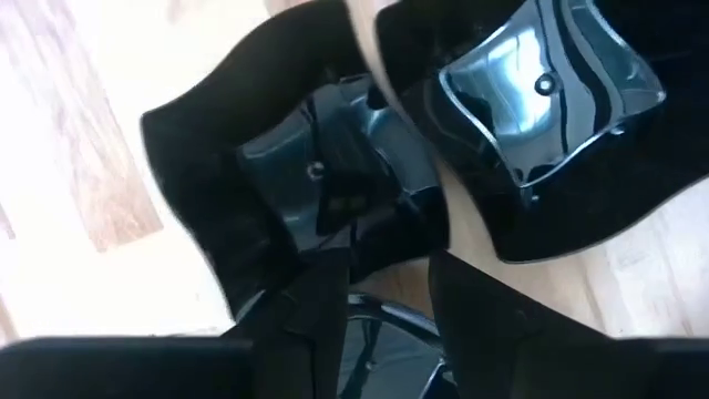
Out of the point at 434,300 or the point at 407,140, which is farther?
the point at 407,140

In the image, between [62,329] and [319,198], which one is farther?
[62,329]

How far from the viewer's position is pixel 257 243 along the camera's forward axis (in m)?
0.139

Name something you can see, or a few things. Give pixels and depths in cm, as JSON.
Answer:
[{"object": "wavy plate", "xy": [299, 176], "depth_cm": 14.0}]

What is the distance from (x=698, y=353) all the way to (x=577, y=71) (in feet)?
0.347

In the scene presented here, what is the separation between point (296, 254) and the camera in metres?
0.143

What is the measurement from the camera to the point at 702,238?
12.2 cm

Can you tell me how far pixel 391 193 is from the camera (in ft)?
0.455

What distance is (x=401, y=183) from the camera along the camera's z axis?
5.41 inches

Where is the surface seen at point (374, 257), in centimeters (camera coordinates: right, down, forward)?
(1.0, 2.2, 14.2)

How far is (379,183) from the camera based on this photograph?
138 millimetres

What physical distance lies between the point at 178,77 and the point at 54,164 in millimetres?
85

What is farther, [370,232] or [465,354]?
[370,232]

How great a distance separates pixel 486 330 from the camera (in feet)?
0.224

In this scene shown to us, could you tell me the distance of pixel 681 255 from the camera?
0.407 ft

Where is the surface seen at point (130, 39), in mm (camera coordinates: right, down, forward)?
(-99, -72, 158)

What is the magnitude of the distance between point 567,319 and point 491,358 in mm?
15

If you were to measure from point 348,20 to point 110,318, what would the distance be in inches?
7.43
